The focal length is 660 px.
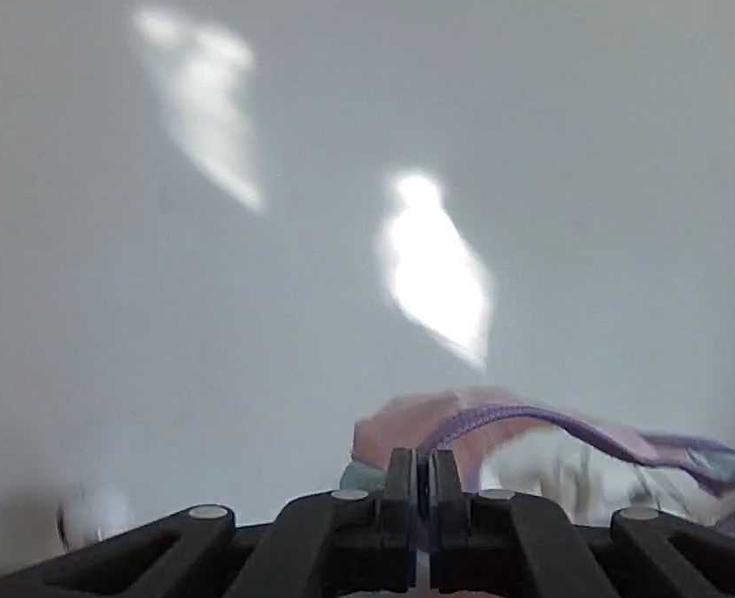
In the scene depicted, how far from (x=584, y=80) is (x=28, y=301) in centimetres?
69.3

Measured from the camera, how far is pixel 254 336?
27.65 inches

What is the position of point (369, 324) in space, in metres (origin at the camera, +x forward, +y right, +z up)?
(0.727, 0.002, -0.028)

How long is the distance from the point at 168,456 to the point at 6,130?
0.399m

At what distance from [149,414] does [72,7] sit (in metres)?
0.452

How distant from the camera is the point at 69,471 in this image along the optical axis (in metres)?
0.673

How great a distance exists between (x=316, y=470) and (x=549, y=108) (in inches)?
19.81

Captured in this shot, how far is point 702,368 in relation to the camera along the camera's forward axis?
2.742 feet

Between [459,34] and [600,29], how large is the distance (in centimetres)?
19.4

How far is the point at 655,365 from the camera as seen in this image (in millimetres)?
817

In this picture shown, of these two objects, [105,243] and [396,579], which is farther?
[105,243]

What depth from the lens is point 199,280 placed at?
0.682 m

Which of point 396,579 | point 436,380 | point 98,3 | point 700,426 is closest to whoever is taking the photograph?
point 396,579

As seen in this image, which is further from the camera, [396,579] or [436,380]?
[436,380]

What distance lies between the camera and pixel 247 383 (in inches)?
27.83

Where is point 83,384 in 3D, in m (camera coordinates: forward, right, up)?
(0.667, -0.311, -0.092)

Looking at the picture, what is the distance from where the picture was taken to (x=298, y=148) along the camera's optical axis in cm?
68.7

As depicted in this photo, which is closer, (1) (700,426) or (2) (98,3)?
(2) (98,3)

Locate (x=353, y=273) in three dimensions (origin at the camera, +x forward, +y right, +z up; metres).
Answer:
(0.716, -0.015, 0.028)

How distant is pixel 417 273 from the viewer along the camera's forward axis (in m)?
0.732

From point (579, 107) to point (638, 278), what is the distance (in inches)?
9.10

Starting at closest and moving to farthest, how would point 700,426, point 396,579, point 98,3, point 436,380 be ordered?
point 396,579 → point 98,3 → point 436,380 → point 700,426

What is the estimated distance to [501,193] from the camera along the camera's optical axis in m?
0.741
